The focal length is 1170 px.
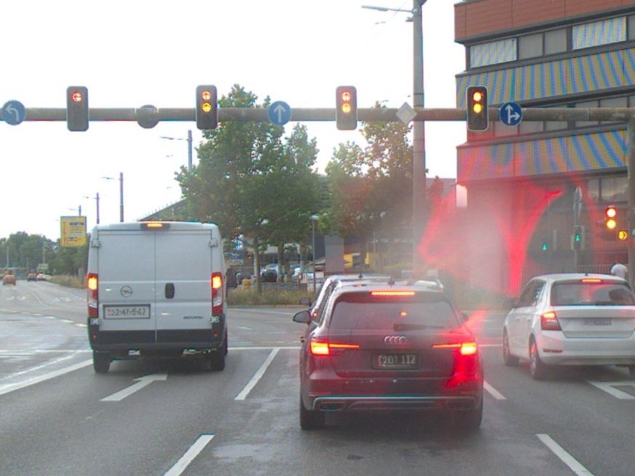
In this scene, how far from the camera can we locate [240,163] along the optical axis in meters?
60.0

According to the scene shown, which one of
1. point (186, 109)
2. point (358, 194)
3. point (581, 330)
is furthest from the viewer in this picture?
point (358, 194)

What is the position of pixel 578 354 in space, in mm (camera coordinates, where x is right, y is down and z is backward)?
(3594, 1535, -15865)

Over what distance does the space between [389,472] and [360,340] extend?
6.66ft

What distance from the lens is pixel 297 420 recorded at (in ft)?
34.8

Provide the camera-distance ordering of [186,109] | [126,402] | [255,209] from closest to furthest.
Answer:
[126,402]
[186,109]
[255,209]

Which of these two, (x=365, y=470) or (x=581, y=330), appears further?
(x=581, y=330)

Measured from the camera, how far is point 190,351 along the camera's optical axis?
17.7 m

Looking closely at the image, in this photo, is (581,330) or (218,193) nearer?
(581,330)

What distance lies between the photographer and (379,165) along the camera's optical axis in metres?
54.0

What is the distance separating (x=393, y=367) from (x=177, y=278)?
7.82m

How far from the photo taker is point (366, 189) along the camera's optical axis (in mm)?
52660

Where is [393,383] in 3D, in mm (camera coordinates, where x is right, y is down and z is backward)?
(692, 1260, -10553)

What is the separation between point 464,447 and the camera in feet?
33.9

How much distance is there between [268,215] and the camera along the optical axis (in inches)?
2325

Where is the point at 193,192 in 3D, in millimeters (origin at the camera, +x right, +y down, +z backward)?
(-6486, -2282, -62524)

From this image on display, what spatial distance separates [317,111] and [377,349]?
62.6ft

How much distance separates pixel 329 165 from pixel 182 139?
29.5 m

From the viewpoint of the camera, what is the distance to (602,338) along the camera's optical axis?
623 inches

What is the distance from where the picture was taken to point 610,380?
15.9 metres

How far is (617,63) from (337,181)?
18.0m

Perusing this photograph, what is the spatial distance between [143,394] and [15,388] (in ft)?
7.05
